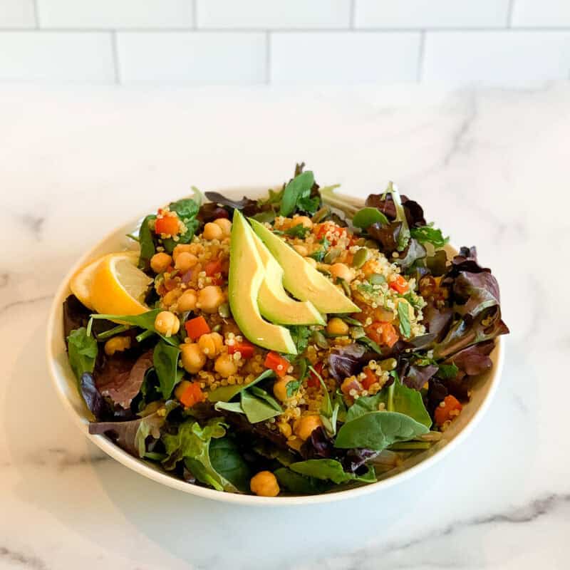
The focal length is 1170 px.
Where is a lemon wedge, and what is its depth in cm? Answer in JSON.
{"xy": [119, 285], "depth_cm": 61.4}
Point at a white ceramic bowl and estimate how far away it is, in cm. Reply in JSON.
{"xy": [174, 483], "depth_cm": 54.7}
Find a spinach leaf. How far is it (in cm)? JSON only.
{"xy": [378, 430], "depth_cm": 55.3}
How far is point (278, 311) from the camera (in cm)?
58.8
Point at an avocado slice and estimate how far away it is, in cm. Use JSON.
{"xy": [250, 291], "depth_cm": 58.7}
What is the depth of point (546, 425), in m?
0.627
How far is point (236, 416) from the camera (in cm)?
56.9
